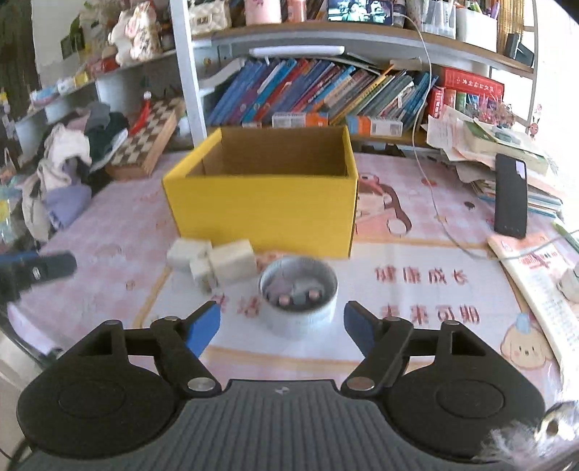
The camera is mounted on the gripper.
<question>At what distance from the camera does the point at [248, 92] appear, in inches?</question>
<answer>25.8 inches.</answer>
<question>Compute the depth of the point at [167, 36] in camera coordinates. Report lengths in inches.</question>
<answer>22.3 inches.</answer>
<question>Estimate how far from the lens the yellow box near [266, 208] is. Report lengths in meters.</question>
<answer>0.311 meters.</answer>
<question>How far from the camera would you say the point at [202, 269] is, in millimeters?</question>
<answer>311 millimeters.</answer>
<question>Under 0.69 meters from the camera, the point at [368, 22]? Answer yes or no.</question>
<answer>Yes.</answer>
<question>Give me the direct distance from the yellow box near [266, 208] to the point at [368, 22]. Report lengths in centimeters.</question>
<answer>51.4 centimeters.</answer>
